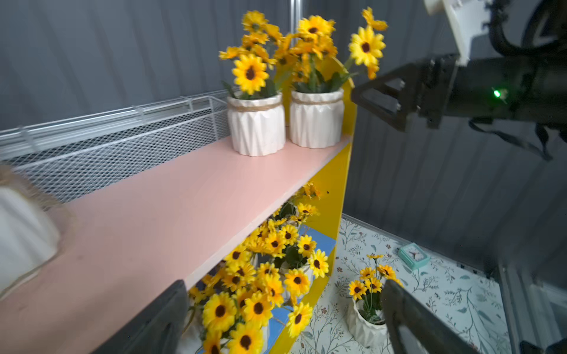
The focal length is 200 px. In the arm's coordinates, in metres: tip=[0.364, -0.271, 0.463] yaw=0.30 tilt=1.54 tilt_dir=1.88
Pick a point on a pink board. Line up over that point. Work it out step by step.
Pink board: at (162, 224)
Going straight down, the gripper lands at: (287, 339)
Offset right in the picture ~ -0.123 m
Offset up in the picture ~ 0.093 m
Picture right, in the arm's axes = (cos(yaw), sin(yaw)) = (cos(0.30), sin(0.30)) = (0.955, 0.296)
Picture up, in the arm's axes = (-sin(yaw), cos(yaw)) = (-0.296, 0.955)
Move = offset right * picture right + offset up * picture up = -0.123 * (0.955, 0.296) + 0.093 * (-0.296, 0.955) = (-0.145, 0.052) m
New position = tip + move = (0.364, -0.271) + (-0.145, 0.052) = (0.219, -0.219) m
Length of the move = sqrt((-0.145)**2 + 0.052**2) = 0.154 m
Already lined up (within 0.02 m)? 0.154 >= 0.02, so no
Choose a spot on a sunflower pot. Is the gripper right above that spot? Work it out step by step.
Sunflower pot: at (316, 109)
Going straight down, the gripper lands at: (287, 339)
Offset right in the picture ~ 0.049 m
Offset up in the picture ~ 0.251 m
Picture right, in the arm's axes = (cos(yaw), sin(yaw)) = (cos(0.30), sin(0.30)) = (0.955, 0.296)
Picture up, in the arm's axes = (-sin(yaw), cos(yaw)) = (-0.296, 0.955)
Move = offset right * picture right + offset up * picture up = 0.049 * (0.955, 0.296) + 0.251 * (-0.296, 0.955) = (-0.028, 0.254) m
New position = tip + move = (0.364, -0.271) + (-0.028, 0.254) = (0.336, -0.017) m
Length of the move = sqrt((-0.028)**2 + 0.254**2) = 0.256 m
Lined up (within 0.02 m)? 0.256 >= 0.02, so no
